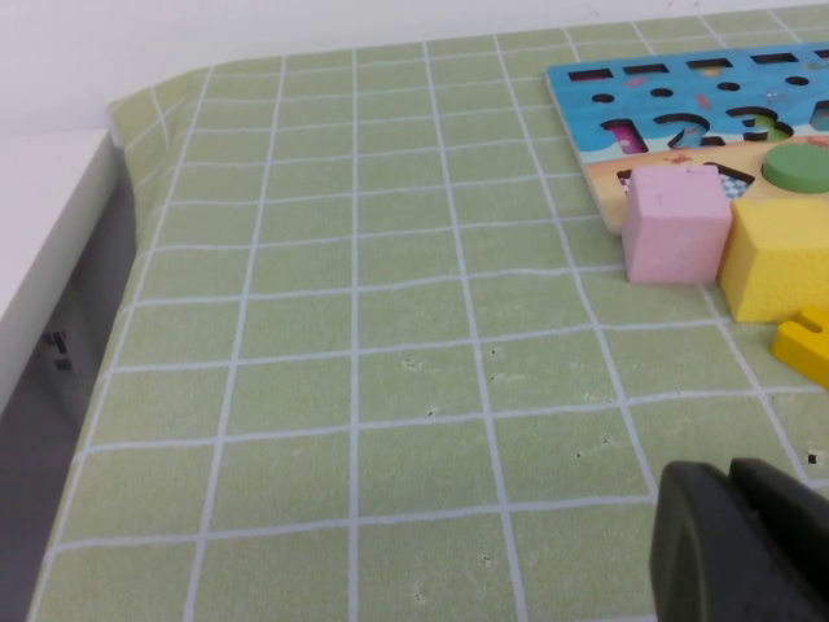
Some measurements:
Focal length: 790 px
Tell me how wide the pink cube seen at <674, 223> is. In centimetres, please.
4.4 centimetres
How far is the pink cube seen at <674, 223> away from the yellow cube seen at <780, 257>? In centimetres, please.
4.2 centimetres
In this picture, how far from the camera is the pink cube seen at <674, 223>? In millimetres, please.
324 millimetres
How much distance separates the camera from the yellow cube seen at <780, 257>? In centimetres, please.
30.3 centimetres
